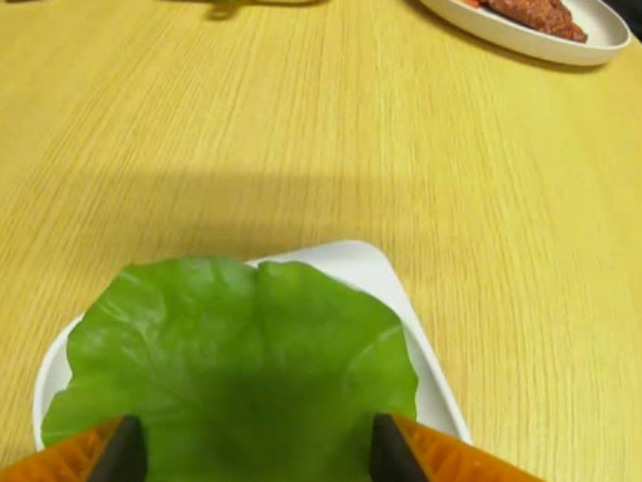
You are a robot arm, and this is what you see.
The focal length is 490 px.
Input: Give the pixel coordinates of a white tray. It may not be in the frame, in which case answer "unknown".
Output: (x=363, y=266)
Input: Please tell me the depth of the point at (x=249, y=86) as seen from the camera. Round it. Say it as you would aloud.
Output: Eleven inches
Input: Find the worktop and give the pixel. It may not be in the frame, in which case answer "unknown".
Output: (x=490, y=195)
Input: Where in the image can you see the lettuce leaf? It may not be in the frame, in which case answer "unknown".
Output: (x=245, y=387)
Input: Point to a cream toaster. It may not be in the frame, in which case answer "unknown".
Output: unknown
